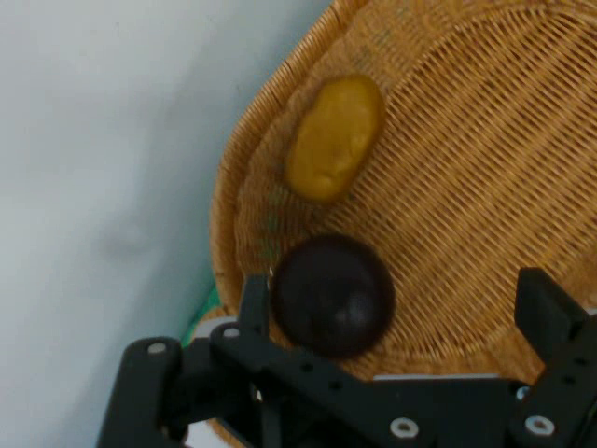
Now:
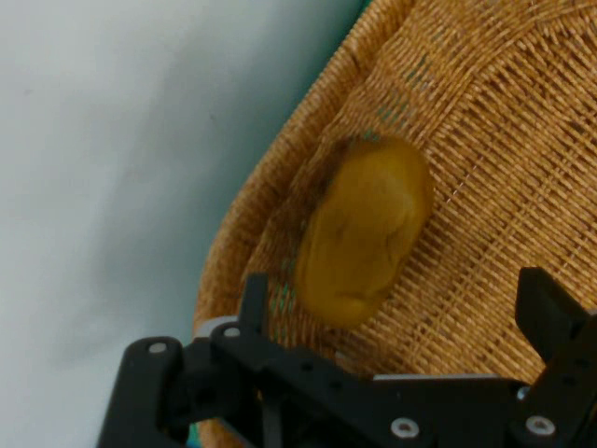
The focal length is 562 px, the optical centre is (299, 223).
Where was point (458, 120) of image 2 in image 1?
[411, 77]
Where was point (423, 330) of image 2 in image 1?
[375, 222]
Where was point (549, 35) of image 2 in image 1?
[476, 22]
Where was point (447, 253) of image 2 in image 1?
[395, 168]
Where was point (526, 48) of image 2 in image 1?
[460, 30]
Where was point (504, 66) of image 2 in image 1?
[444, 42]
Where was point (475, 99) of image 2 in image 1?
[423, 63]
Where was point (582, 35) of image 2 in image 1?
[498, 23]
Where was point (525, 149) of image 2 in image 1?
[454, 98]
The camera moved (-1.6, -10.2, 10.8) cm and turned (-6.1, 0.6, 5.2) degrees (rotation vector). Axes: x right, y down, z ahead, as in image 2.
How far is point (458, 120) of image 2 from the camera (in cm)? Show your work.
In image 1: (411, 77)
Lens distortion: small
Corrected for the turn = (411, 77) rotated by (6.1, -0.6, -5.2) degrees = (392, 2)
Parallax in y = 2 − 120 = -118 px
Pixels from centre = 2 − 223 = -221 px
Depth = (focal length × move down − pixels from centre × move ahead) / parallax = (562 × (-10.2) − (-221) × 10.8) / (-118) = (-5732.4 − (-2386.8)) / (-118) = -3345.6 / (-118) = 28.4 cm
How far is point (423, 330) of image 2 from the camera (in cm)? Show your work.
In image 1: (375, 222)
Lens distortion: small
Corrected for the turn = (375, 222) rotated by (6.1, -0.6, -5.2) degrees = (366, 155)
Parallax in y = 155 − 330 = -175 px
Pixels from centre = 155 − 223 = -68 px
Depth = (focal length × move down − pixels from centre × move ahead) / parallax = (562 × (-10.2) − (-68) × 10.8) / (-175) = (-5732.4 − (-734.4)) / (-175) = -4998 / (-175) = 28.6 cm
